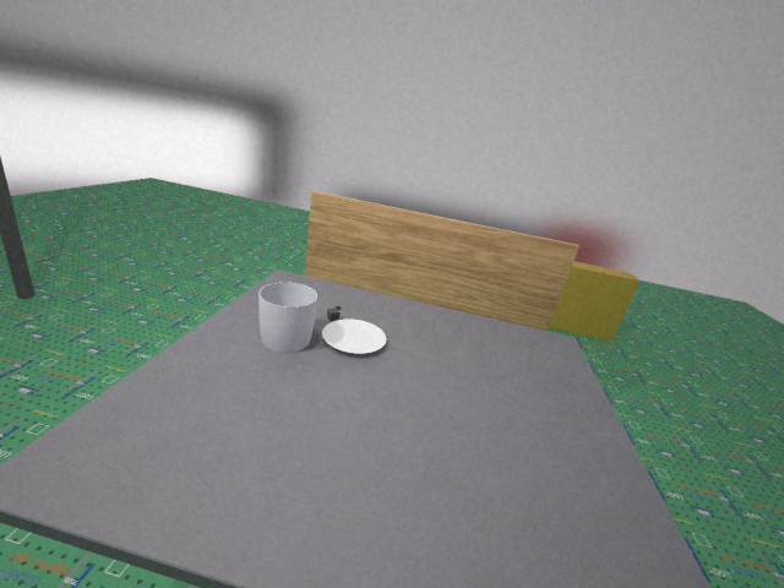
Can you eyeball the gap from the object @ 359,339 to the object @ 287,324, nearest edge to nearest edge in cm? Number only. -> 3
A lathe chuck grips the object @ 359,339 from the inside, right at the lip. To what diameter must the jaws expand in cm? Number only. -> 17
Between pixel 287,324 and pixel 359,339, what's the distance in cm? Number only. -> 22
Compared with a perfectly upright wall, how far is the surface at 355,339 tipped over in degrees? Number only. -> 90
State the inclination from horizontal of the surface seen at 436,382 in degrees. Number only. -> 0
